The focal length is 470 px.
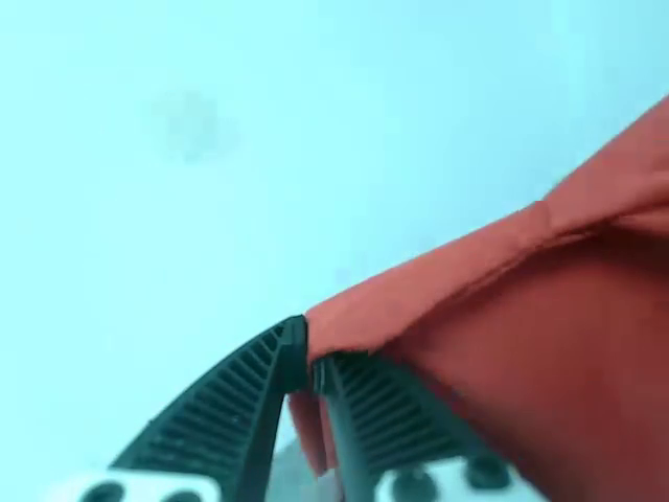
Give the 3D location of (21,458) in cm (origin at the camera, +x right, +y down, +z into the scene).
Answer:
(-26.9, 17.8, 40.5)

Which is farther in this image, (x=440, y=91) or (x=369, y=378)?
(x=440, y=91)

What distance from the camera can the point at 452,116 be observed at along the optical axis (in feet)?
1.89

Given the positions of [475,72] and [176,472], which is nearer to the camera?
[176,472]

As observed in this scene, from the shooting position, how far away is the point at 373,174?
1.749ft

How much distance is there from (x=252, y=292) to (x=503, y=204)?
37.3cm

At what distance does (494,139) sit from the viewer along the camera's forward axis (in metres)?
0.62

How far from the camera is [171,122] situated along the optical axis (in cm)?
42.1

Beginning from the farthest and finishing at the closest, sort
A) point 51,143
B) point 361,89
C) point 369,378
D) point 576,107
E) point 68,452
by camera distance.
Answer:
point 576,107
point 361,89
point 68,452
point 51,143
point 369,378

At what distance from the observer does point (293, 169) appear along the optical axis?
1.585 ft

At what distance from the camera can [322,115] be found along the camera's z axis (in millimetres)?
488

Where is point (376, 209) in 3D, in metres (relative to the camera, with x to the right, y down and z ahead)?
(0.050, -0.049, 0.545)

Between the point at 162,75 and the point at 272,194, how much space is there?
0.471 feet

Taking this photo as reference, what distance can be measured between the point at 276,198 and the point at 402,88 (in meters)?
0.19

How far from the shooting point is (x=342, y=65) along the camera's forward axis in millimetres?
489

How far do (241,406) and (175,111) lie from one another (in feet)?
1.25

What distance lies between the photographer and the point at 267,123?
0.46m

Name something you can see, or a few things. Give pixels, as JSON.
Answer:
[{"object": "shirt", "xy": [502, 346]}]
